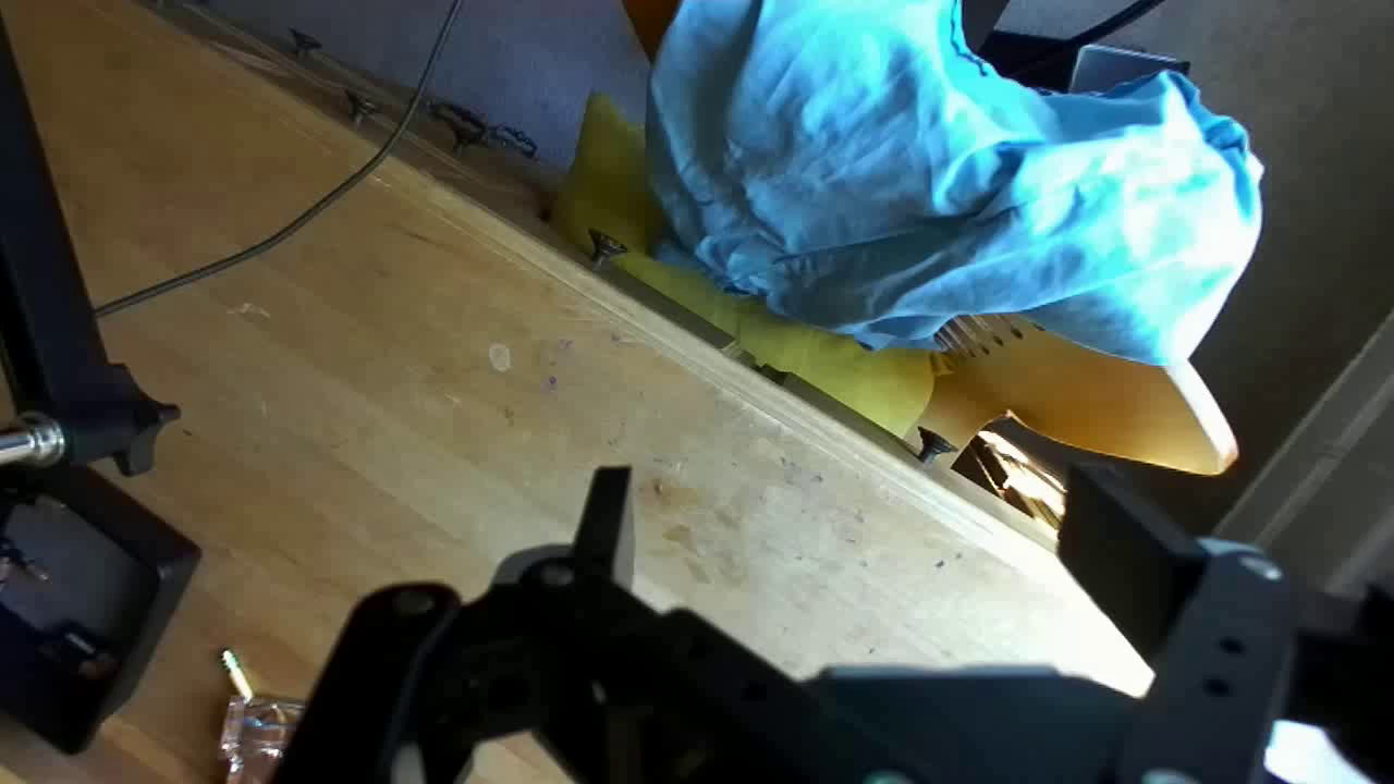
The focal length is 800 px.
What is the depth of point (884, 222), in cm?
44.6
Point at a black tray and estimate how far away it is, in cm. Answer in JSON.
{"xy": [163, 611], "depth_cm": 55.3}
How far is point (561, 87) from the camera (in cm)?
123.1
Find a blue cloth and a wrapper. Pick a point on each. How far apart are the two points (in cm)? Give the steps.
Blue cloth: pixel (938, 175), depth ≈ 41.0 cm
Wrapper: pixel (258, 731), depth ≈ 57.4 cm
Gap in the image plane ≈ 56.4 cm
Depth gap = 57.4 − 41.0 = 16.4 cm
Total distance = √(gap in the image plane² + depth gap²) = √(56.4² + 16.4²) = 58.7 cm
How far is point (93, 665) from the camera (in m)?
0.59
